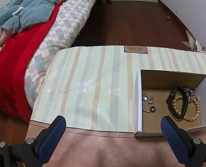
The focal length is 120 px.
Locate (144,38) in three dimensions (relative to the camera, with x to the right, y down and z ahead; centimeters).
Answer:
(41.8, -46.1, 104.6)

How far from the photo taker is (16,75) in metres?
0.28

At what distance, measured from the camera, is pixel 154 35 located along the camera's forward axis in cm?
106.0

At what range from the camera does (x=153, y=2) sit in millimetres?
1679

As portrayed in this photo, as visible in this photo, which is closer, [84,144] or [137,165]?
[137,165]

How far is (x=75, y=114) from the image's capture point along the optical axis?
25.0 centimetres

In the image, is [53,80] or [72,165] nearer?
[72,165]

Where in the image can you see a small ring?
(153, 109)

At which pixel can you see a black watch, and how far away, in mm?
(175, 102), 227 mm

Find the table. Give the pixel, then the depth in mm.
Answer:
(93, 83), 290 mm

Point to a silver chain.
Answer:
(190, 93)

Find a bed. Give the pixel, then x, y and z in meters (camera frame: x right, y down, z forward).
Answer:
(18, 71), at (-0.266, -0.036, 0.286)

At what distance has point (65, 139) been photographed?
22.1 centimetres

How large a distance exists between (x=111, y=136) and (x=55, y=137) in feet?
0.51

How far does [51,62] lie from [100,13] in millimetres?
1449

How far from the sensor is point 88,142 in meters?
0.21

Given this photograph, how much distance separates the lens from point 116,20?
50.83 inches

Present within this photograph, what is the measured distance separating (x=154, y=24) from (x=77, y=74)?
1.32 metres

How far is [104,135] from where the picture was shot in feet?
0.72

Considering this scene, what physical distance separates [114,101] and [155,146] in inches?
5.28

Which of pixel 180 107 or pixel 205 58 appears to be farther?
pixel 205 58

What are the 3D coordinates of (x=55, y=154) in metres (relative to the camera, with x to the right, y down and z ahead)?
(-0.109, 0.155, 0.203)

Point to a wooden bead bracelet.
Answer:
(198, 108)
